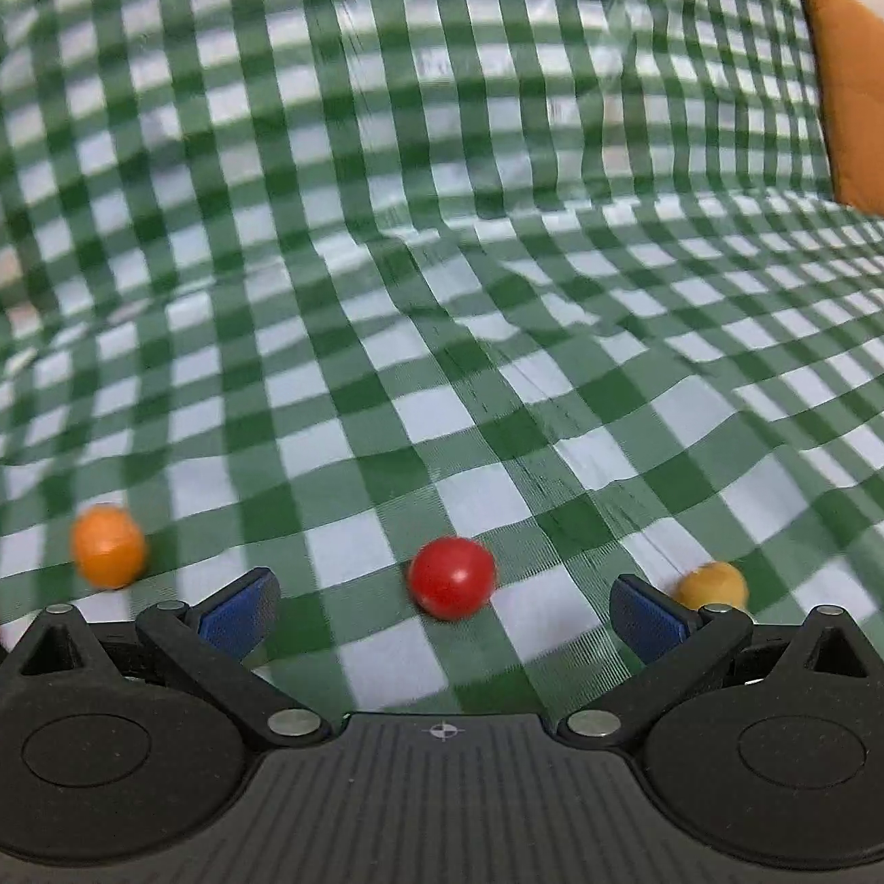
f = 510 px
If the arm is centered on the yellow pear-like fruit @ (712,584) and needs to be centered on the small red tomato @ (451,575), does it move left or right in the camera view?
Left.
If the small red tomato @ (451,575) stays put and the yellow pear-like fruit @ (712,584) is nudged so they touch, which way is the yellow pear-like fruit @ (712,584) nudged, right or left, as the camera sees it?
Left.
